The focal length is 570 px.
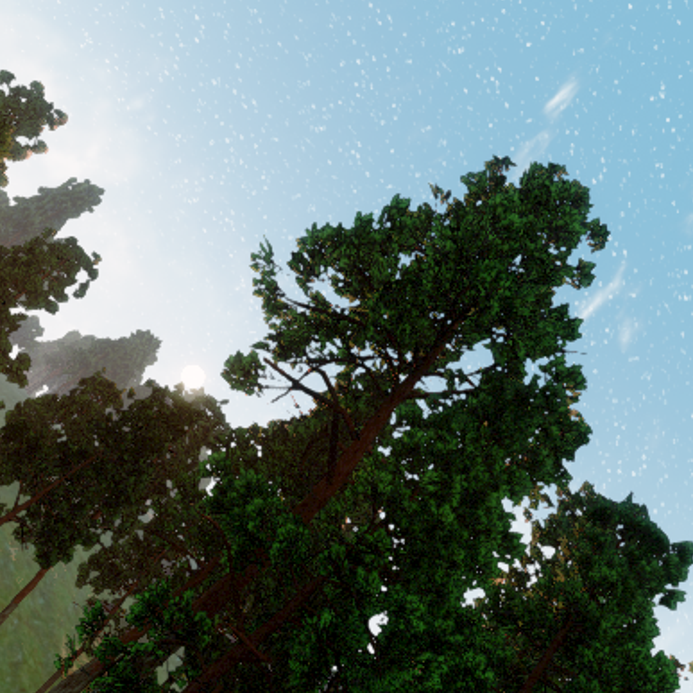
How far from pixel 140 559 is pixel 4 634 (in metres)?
19.3

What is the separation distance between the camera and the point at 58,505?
35019 millimetres

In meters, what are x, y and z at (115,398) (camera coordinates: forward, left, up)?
(49.62, 20.08, -4.82)

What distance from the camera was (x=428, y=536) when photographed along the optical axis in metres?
18.9

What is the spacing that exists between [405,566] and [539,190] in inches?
981

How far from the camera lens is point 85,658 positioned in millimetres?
64246

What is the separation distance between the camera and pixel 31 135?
67.9 metres

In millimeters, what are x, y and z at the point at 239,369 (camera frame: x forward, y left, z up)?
(31020, 5774, -1452)

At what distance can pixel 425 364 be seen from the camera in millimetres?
33004

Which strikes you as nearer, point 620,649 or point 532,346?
point 620,649

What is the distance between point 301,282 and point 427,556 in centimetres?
1388

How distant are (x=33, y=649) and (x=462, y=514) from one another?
56.9 metres

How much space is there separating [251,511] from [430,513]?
594 cm

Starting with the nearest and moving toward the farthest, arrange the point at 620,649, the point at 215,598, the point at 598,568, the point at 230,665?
the point at 230,665 < the point at 620,649 < the point at 598,568 < the point at 215,598

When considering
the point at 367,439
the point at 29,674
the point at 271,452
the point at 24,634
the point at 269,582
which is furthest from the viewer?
the point at 24,634

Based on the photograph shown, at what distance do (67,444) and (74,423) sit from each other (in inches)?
457

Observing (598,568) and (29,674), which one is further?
(29,674)

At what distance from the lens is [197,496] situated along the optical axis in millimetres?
38703

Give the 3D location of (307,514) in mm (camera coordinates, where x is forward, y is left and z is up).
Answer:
(26456, 1838, -8127)

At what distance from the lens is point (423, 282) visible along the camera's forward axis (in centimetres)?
3025

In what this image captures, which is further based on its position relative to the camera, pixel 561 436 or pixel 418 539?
pixel 561 436

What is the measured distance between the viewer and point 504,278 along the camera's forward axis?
2547 cm

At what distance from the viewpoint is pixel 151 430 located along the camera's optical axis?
123ft
